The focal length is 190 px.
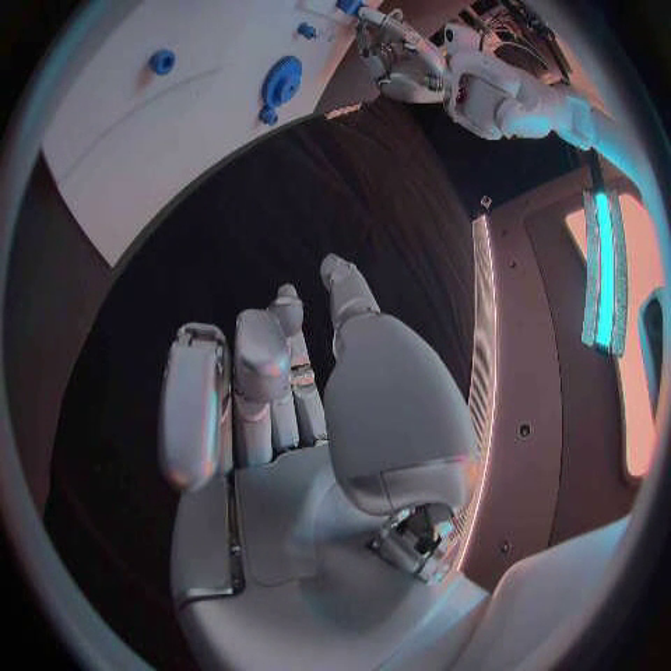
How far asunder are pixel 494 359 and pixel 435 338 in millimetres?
997

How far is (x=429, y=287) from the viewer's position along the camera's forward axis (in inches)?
42.13

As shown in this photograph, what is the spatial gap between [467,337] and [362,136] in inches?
57.68

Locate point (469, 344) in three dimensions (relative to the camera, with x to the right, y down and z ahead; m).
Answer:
(1.171, 0.056, 1.340)

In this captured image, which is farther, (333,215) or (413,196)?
(413,196)

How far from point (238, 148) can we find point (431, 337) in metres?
1.104

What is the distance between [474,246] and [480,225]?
52.2 centimetres

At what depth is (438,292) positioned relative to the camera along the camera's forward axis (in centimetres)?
112.2

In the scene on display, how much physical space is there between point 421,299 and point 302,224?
2.416 ft

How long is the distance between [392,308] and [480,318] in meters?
1.311

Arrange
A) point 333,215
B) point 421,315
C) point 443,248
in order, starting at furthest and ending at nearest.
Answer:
point 443,248
point 421,315
point 333,215

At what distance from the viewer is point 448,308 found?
117.7 centimetres

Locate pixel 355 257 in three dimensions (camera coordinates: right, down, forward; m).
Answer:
(0.105, -0.264, 0.758)

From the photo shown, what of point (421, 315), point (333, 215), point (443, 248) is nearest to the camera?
point (333, 215)

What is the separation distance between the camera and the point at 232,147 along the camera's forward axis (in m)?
0.179

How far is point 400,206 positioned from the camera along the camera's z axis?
3.356 feet

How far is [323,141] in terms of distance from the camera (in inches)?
29.63

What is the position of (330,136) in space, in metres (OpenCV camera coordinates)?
(-0.001, -0.854, 0.788)

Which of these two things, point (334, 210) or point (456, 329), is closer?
point (334, 210)

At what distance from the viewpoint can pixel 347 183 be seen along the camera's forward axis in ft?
2.607

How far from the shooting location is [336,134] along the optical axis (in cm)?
81.5

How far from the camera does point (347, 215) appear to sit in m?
0.765

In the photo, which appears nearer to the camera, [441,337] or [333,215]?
[333,215]
